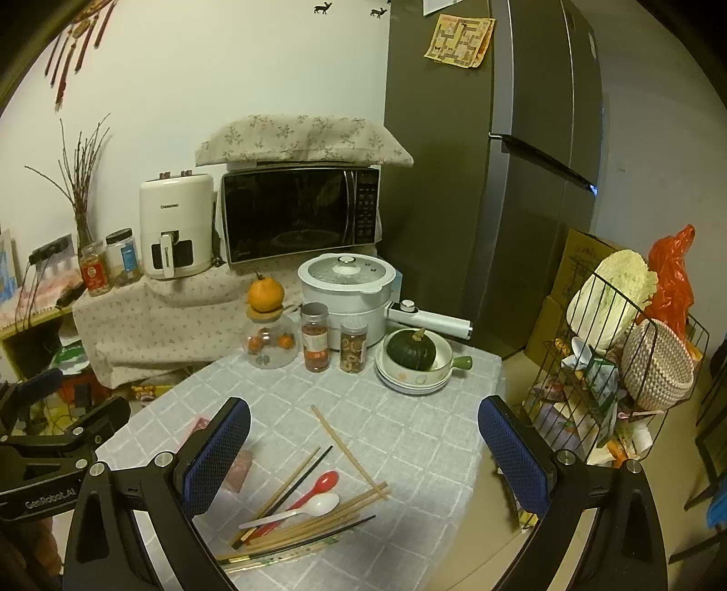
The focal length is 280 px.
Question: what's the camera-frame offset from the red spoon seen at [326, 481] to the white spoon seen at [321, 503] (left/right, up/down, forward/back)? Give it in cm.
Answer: left: 0.5 / down: 2.2 / back: 3.4

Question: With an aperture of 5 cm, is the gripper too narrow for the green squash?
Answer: yep

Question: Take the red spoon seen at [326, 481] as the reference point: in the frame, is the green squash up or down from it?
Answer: up

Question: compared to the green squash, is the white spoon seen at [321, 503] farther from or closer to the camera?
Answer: closer

